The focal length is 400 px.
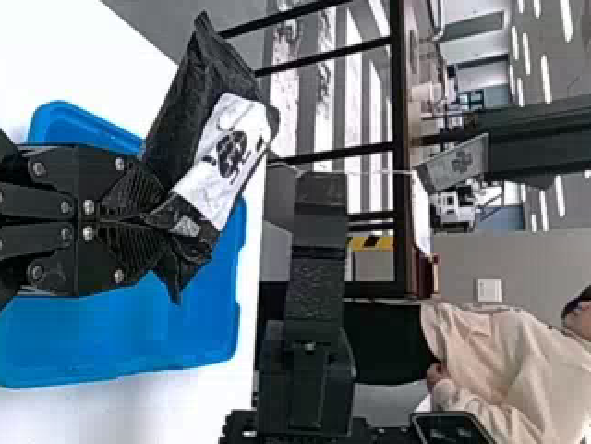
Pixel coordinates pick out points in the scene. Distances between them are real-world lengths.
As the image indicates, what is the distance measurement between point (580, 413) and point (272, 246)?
5.382 ft

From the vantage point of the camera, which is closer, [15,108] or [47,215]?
[47,215]

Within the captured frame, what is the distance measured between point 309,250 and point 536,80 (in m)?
8.287

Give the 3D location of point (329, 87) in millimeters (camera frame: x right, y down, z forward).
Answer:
(311, -1225, 3642)

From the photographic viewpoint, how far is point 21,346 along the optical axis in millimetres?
350

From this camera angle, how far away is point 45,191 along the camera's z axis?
142mm

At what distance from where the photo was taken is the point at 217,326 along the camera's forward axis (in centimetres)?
54.6

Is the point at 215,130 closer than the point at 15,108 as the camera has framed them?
Yes

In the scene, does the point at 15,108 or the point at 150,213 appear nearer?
the point at 150,213

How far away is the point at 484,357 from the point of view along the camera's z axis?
3.684 feet

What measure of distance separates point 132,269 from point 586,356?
4.068 feet

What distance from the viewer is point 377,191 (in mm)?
4964

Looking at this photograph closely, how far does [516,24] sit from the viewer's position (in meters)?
7.676

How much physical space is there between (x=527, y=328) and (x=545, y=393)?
0.600 feet

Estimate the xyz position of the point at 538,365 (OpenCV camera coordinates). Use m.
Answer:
(0.639, 0.378, 1.046)

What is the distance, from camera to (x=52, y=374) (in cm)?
32.1

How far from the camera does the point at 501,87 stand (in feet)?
26.659

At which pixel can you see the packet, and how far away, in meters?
(181,117), 0.211 meters
